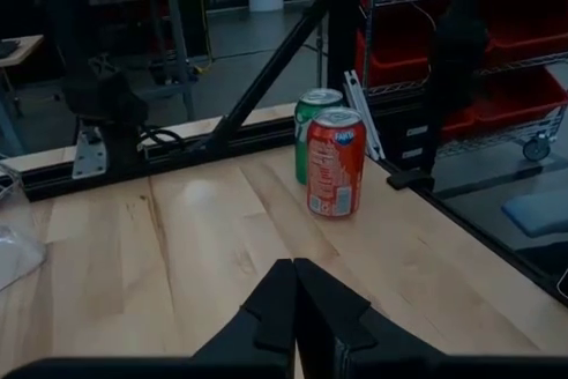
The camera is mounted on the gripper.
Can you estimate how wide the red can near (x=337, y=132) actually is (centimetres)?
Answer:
6.1 centimetres
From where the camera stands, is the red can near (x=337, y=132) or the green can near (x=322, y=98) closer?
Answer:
the red can
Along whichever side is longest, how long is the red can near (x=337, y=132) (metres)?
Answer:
0.127 metres
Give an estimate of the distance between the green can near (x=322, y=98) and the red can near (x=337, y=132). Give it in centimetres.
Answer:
8.1 centimetres
